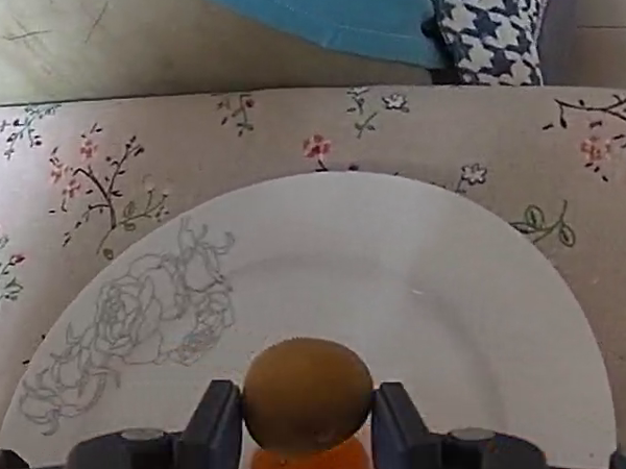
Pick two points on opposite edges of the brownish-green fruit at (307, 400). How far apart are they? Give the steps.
Physical size ≈ 2.1 cm
Edge pixels: (307, 338), (307, 452)
Size in the image = 452 - 338 = 114 px
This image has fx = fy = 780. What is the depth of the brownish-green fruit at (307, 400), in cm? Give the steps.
Distance from the camera = focal length × physical size / size in the image = 780 × 2.1 / 114 = 14.4 cm
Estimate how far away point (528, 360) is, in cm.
20.8
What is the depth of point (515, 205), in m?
0.252
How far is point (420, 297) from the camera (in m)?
0.239
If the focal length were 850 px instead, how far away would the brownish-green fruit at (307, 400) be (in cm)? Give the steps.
Distance from the camera = focal length × physical size / size in the image = 850 × 2.1 / 114 = 15.7 cm
